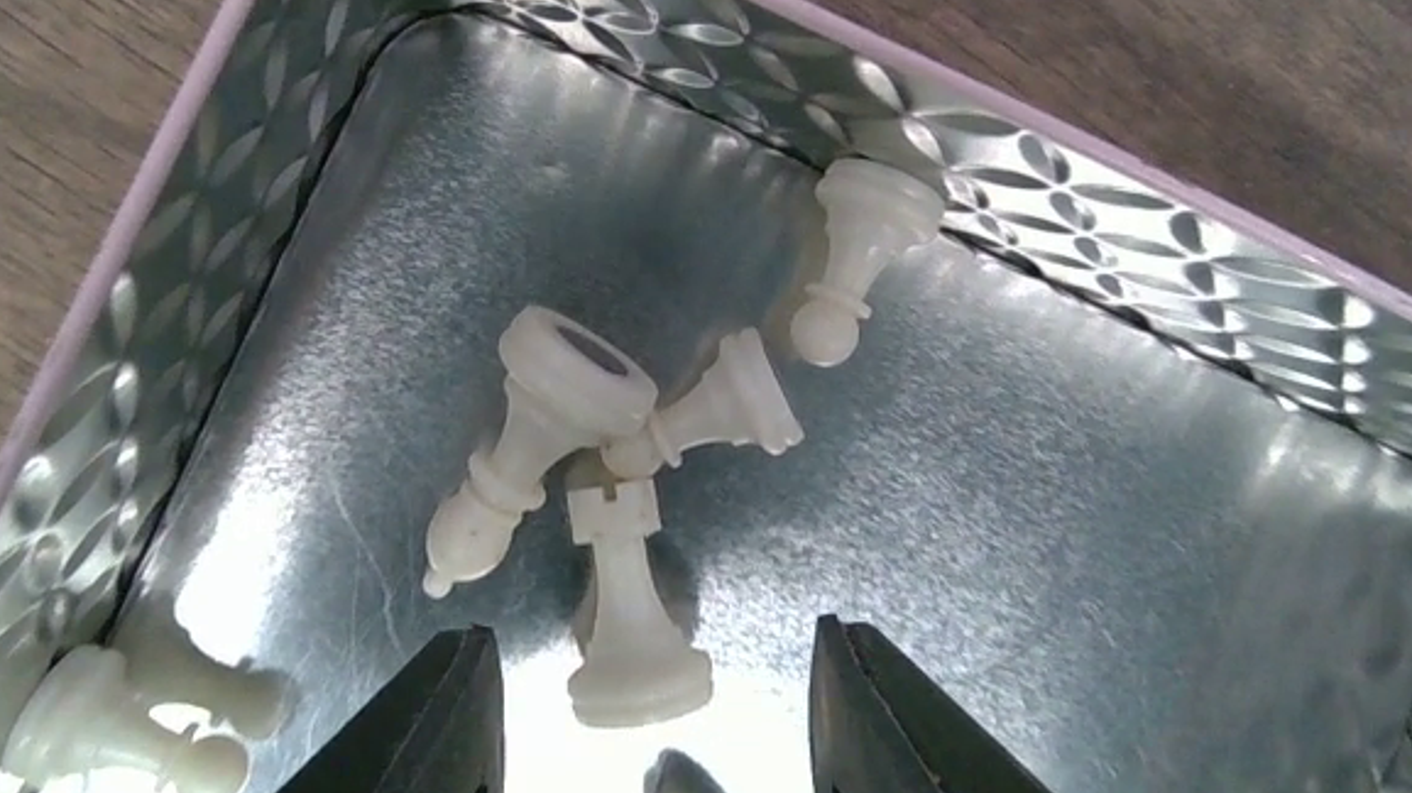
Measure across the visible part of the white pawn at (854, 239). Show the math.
True span: about 2.3 cm
Opposite edges: (790, 332), (902, 171)
Apparent span = sqrt((902 - 790)^2 + (332 - 171)^2) = 196 px
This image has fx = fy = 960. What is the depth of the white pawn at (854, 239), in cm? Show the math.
Depth = focal length * true span / apparent span = 960 * 2.3 / 196 = 11.3 cm
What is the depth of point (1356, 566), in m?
0.14
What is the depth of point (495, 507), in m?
0.12
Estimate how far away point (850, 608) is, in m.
0.13
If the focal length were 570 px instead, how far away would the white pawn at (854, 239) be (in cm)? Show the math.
Depth = focal length * true span / apparent span = 570 * 2.3 / 196 = 6.7 cm
